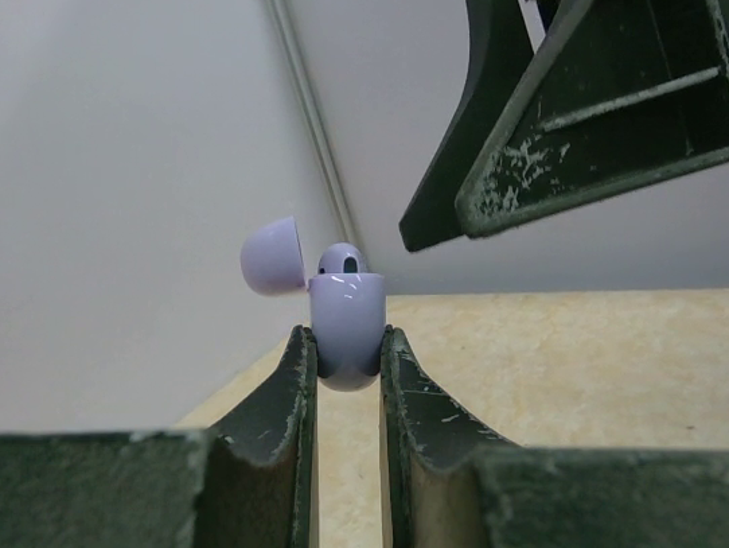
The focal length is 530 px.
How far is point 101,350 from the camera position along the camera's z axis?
667mm

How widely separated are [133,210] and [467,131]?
0.617 meters

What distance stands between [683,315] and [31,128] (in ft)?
2.648

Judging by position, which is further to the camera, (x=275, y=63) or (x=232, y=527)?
(x=275, y=63)

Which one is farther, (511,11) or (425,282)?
(425,282)

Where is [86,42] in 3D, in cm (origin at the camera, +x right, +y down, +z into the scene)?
(-35.5, -29.6, 65.7)

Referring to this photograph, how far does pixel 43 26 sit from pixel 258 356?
0.549 metres

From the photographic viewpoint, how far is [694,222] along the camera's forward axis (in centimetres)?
71.2

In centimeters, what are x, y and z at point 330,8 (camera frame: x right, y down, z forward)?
(-5.8, -44.4, 87.6)

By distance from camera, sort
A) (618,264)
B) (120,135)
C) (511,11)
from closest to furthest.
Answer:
(511,11) → (120,135) → (618,264)

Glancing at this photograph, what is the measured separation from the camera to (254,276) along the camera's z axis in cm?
14.0

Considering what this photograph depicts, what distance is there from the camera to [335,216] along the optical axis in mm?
1034

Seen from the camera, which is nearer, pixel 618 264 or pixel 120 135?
pixel 120 135

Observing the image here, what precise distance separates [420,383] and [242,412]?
3.7cm

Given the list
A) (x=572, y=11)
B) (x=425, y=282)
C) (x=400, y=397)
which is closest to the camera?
(x=400, y=397)

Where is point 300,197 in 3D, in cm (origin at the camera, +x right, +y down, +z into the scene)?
(-11.8, -14.0, 96.3)

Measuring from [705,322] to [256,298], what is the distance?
633mm

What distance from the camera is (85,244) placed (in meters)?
0.654

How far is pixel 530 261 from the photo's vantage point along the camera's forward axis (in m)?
0.867

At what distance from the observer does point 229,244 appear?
83.3cm

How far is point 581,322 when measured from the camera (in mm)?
688

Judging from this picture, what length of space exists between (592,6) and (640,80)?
2.5 cm

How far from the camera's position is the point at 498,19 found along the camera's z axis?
8.21 inches
